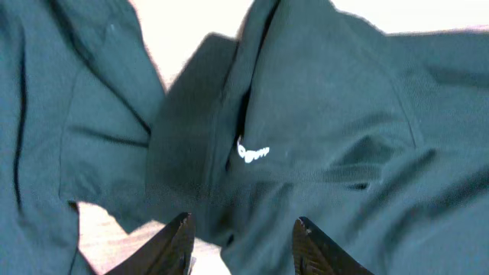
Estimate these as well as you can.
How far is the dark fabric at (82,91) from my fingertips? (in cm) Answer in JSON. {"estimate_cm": 20.0}
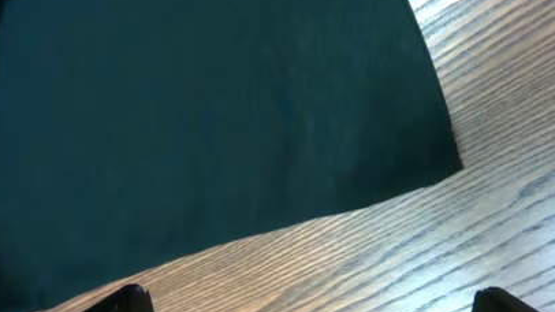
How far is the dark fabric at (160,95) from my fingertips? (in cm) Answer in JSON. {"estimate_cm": 19.9}
